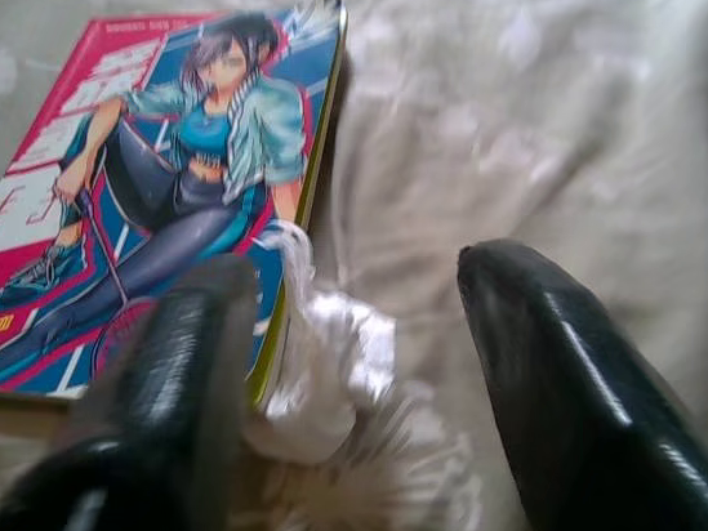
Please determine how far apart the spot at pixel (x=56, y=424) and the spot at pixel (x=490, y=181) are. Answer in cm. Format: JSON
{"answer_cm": 19.2}
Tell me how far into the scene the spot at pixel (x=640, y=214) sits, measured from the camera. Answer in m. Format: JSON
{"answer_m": 0.200}
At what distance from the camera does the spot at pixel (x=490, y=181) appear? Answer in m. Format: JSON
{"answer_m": 0.217}
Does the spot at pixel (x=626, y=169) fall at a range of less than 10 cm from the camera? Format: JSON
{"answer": false}
